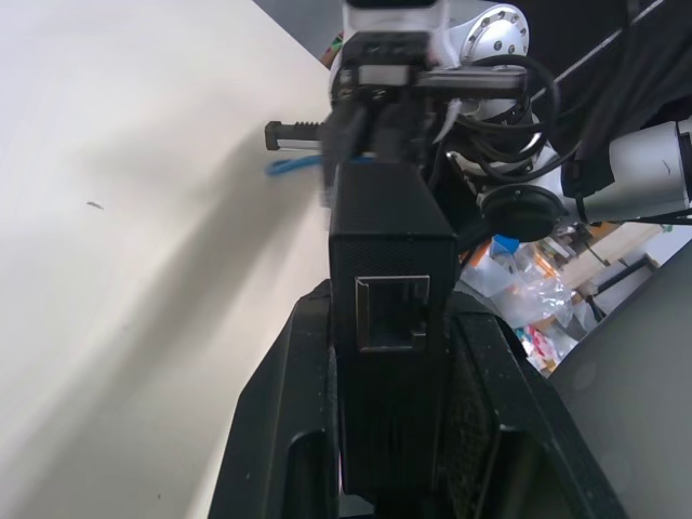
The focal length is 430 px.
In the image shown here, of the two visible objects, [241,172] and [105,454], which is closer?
[105,454]

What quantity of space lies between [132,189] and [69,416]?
0.124 m

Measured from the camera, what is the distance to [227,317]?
212 millimetres

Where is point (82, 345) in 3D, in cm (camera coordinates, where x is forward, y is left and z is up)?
(15.6, 9.8, -3.1)

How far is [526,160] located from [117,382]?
0.274 meters

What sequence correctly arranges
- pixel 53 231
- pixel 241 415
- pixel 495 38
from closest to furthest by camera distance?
1. pixel 241 415
2. pixel 53 231
3. pixel 495 38

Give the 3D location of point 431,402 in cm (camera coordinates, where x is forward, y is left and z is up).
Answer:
(7.7, -1.6, -2.6)

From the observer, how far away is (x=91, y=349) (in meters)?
0.158

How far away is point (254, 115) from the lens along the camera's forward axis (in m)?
0.363

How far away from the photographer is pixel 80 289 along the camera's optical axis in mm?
170

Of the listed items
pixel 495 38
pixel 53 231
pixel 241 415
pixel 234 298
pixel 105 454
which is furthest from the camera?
pixel 495 38

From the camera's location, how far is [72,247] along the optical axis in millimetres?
179

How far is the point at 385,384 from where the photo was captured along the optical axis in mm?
77

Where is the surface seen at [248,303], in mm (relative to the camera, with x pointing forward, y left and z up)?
(227, 52, -23)

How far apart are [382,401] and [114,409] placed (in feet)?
0.385

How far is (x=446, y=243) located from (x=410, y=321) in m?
0.015

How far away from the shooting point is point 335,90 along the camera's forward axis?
206mm

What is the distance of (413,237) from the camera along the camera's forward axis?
71mm

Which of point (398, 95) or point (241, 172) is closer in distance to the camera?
point (398, 95)

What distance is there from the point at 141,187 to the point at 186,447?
0.457 ft

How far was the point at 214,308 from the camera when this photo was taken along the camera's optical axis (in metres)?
0.210

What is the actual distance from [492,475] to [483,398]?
11 mm
